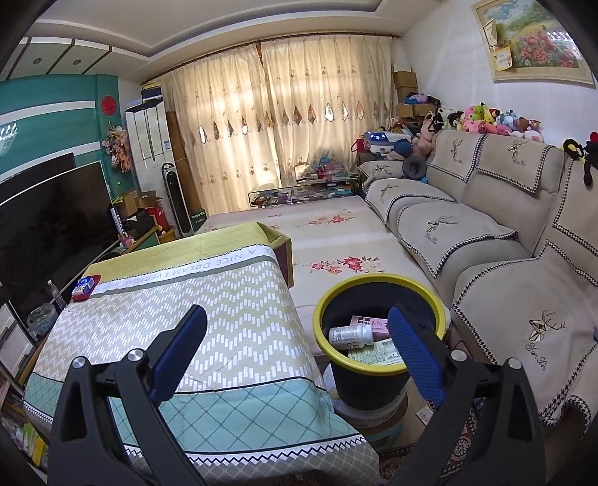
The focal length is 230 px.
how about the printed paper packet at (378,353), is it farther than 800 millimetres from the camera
Nope.

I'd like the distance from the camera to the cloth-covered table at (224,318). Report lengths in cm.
Approximately 33.9 centimetres.

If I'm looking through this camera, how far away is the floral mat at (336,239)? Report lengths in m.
Approximately 1.652 metres.

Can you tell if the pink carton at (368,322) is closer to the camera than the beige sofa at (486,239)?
Yep.

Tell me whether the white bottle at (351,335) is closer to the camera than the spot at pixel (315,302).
Yep.

